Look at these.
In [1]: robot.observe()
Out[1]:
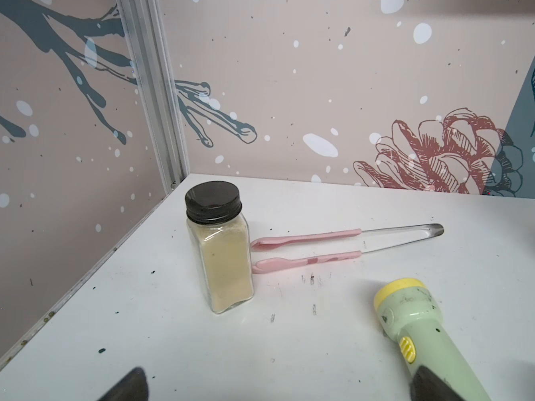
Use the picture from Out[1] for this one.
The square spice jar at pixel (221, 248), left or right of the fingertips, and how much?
0.044m to the left

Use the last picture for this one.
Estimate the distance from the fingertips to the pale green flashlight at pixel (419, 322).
about 0.145m

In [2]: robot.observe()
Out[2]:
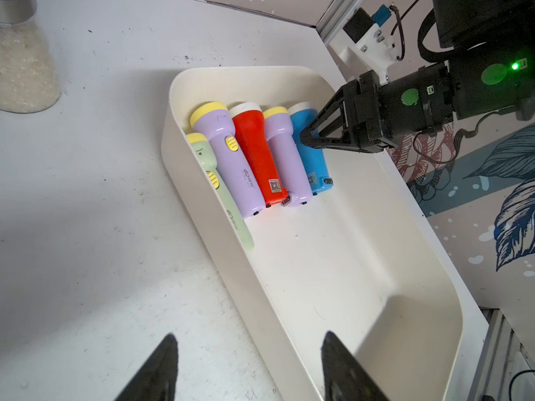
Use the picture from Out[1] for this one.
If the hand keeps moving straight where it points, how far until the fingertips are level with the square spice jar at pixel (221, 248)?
about 0.118m

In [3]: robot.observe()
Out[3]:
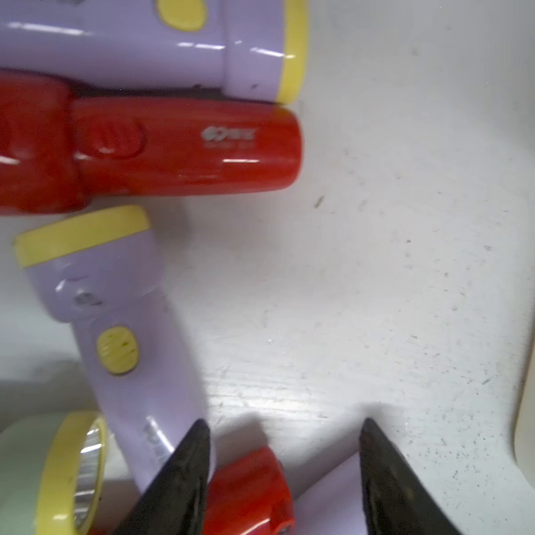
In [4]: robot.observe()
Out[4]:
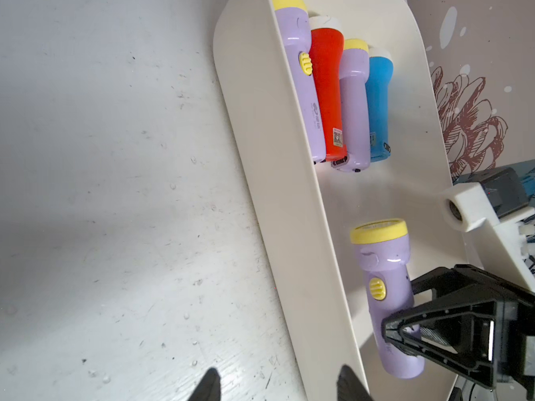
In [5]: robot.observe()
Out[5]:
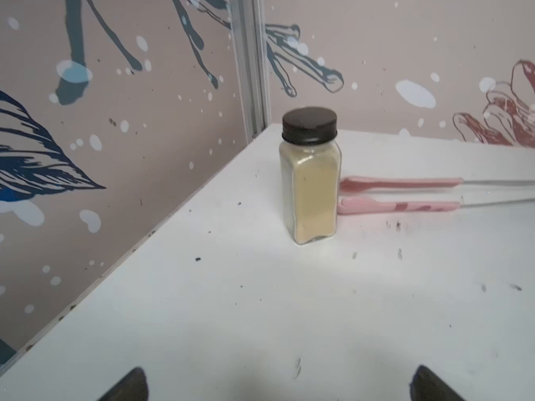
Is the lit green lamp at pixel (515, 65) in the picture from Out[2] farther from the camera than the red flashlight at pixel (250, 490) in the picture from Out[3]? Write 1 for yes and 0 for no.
1

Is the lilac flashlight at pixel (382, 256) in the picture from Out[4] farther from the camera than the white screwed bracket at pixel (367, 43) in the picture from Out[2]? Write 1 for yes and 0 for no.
0

